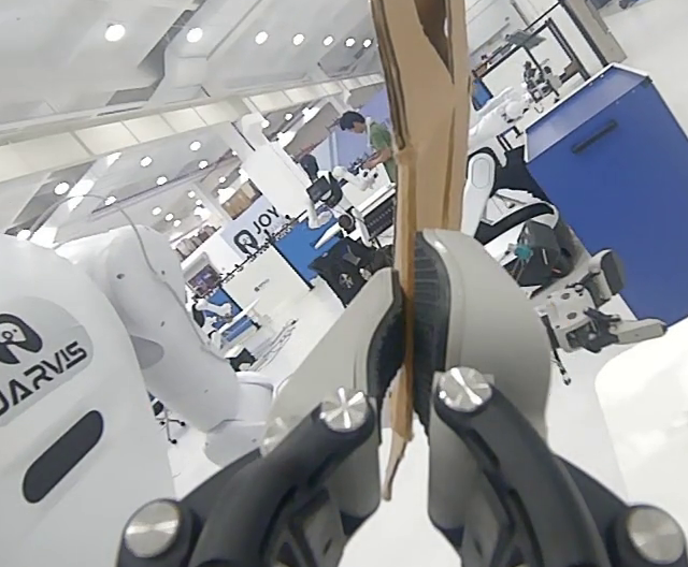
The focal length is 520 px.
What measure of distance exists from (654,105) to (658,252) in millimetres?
443

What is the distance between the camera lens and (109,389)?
36.7cm

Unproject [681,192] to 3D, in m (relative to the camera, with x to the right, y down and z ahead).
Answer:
(1.004, -0.273, 1.430)

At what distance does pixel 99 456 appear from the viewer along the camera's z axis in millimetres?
352

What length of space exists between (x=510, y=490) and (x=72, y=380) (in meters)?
0.32

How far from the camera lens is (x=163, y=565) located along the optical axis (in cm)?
7.1

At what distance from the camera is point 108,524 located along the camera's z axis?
13.73 inches

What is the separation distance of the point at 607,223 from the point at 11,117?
20.106 feet

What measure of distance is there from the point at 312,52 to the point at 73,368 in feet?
23.52

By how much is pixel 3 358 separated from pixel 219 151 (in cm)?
675.5

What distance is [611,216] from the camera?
4.890 feet

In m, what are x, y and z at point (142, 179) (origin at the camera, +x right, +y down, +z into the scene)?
(-2.458, -1.328, 6.592)

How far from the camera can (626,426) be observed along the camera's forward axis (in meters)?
0.65

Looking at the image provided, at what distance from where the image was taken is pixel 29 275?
35.4 cm

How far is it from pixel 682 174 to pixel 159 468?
1580mm

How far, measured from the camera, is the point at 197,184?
668.4cm

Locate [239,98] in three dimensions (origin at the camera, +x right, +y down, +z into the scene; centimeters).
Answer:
(-130.8, -245.7, 677.6)

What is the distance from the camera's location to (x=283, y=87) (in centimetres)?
674.6
